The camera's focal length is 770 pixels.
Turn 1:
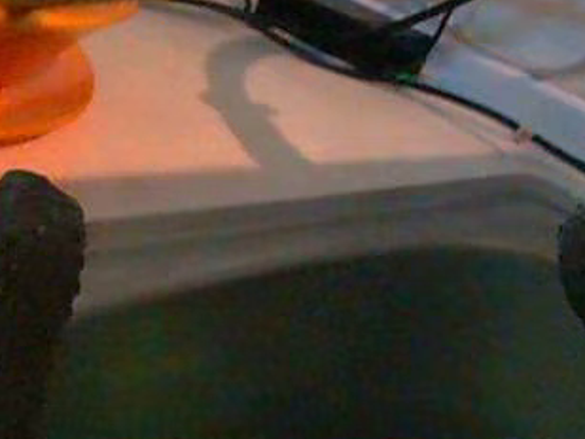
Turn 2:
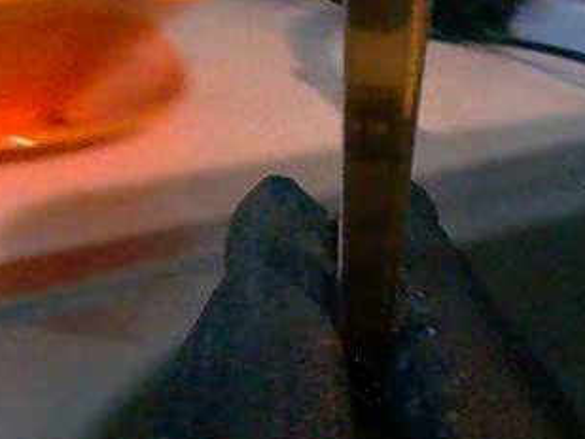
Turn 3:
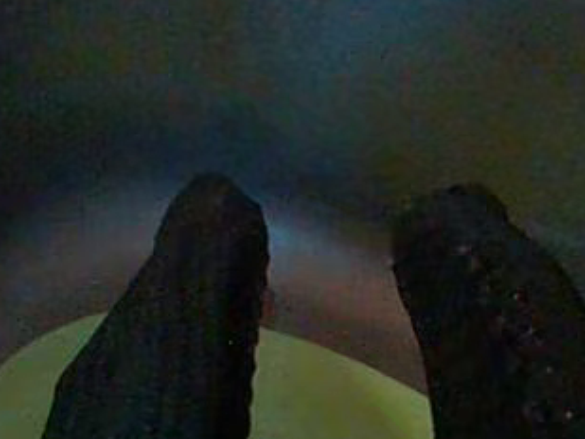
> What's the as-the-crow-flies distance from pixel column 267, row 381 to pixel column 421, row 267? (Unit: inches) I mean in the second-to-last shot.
0.8 inches.
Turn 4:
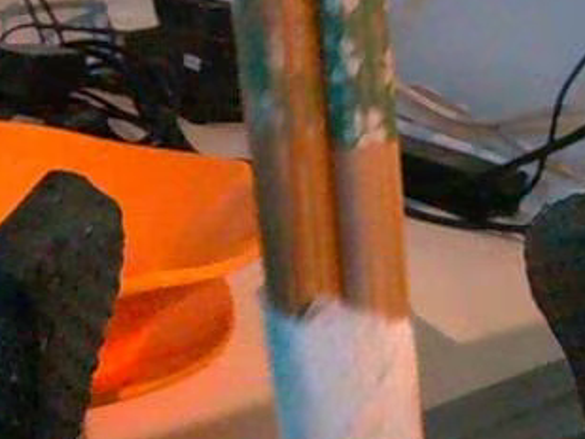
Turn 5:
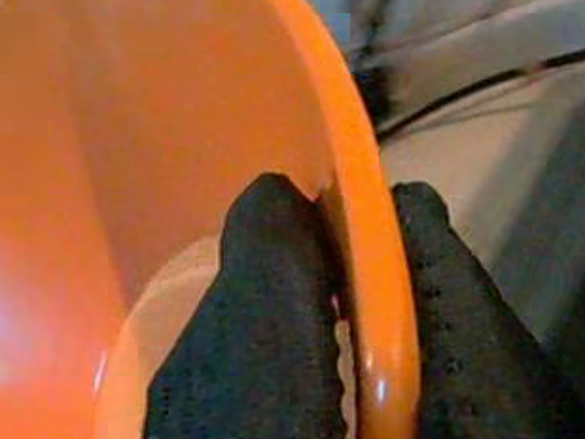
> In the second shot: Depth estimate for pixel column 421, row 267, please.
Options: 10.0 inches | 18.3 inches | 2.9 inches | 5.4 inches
2.9 inches
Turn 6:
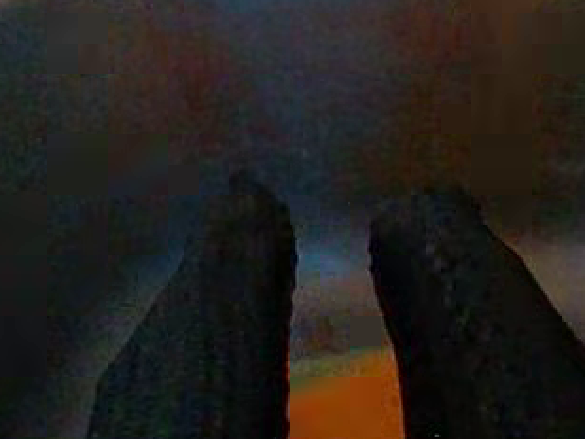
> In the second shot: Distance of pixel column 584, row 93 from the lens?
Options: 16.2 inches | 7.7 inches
16.2 inches
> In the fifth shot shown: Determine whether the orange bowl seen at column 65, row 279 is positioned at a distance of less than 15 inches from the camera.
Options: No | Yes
Yes
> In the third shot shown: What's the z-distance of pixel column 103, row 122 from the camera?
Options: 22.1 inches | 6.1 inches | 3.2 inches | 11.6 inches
11.6 inches
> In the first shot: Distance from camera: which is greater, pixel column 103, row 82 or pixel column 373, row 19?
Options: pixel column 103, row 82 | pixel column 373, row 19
pixel column 373, row 19
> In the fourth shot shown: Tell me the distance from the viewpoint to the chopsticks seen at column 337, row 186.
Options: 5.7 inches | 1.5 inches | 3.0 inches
3.0 inches
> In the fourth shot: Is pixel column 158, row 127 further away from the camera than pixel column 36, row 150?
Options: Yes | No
Yes
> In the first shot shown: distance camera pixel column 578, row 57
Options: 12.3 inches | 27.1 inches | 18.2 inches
18.2 inches
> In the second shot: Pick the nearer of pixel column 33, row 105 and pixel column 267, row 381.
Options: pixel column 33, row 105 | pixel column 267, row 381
pixel column 267, row 381
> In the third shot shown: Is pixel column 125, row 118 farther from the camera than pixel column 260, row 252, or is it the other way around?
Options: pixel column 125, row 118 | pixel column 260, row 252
pixel column 125, row 118
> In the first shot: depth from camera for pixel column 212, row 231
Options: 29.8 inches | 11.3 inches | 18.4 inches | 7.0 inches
11.3 inches
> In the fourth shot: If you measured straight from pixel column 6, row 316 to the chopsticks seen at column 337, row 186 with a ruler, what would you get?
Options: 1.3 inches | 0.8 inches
1.3 inches
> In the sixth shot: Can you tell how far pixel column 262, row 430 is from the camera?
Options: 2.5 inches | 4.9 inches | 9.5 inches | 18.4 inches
2.5 inches
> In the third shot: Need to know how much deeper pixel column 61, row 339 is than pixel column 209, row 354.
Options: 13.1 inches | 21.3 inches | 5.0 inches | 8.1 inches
8.1 inches
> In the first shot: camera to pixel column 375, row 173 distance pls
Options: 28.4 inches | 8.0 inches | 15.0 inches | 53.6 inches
15.0 inches
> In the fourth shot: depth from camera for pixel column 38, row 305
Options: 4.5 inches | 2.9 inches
2.9 inches
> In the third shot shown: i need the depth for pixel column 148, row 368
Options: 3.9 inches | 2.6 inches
2.6 inches
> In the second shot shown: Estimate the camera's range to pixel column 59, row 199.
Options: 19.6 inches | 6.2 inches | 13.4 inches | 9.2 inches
9.2 inches
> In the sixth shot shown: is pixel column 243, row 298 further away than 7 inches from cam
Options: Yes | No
No
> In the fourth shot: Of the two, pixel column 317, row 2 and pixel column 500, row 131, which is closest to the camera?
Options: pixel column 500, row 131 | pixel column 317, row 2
pixel column 317, row 2
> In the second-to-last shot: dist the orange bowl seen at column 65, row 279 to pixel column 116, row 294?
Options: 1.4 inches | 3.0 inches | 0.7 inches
0.7 inches
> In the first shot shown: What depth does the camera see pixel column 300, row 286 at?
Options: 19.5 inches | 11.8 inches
11.8 inches
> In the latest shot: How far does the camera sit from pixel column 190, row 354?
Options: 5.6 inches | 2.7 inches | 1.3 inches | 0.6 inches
2.7 inches
